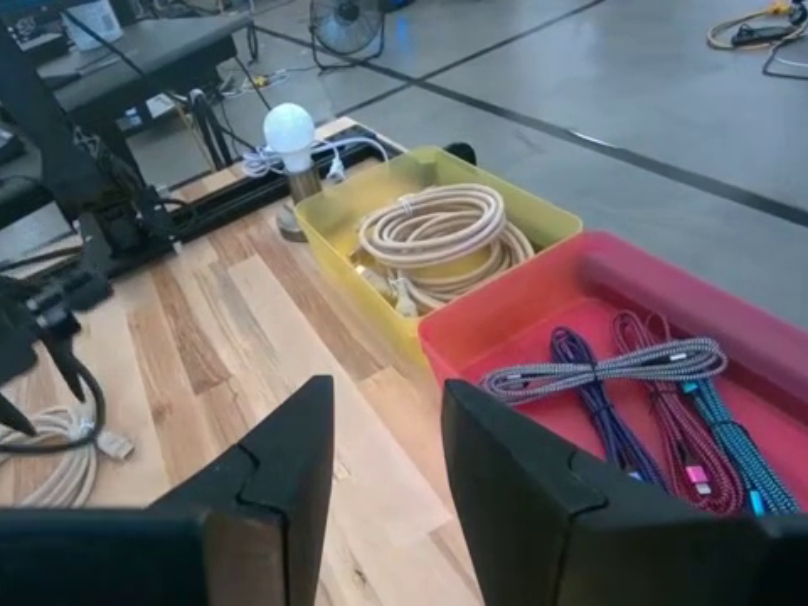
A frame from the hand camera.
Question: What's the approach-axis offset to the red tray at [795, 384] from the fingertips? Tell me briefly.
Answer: Around 8.4 in forward.

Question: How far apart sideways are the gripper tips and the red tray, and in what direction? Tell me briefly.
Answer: Approximately 11.0 in right.

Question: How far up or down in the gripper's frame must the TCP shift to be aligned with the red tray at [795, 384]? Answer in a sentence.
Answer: You'd move 4.4 in down.

